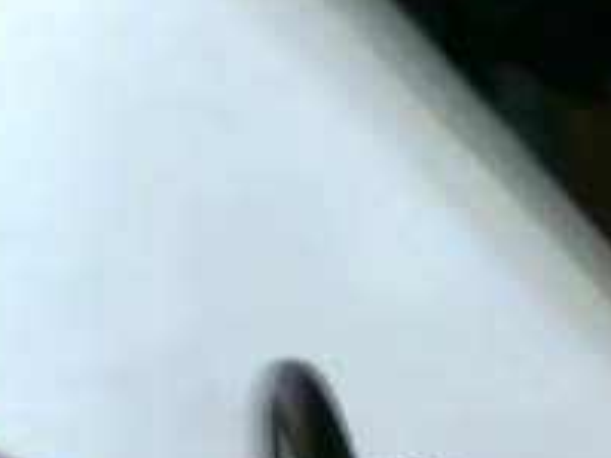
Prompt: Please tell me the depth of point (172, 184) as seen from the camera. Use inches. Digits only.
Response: 19.8

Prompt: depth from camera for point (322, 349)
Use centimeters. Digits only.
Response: 60.1

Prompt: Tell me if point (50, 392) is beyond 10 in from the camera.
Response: Yep

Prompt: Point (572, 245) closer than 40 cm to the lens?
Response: Nope

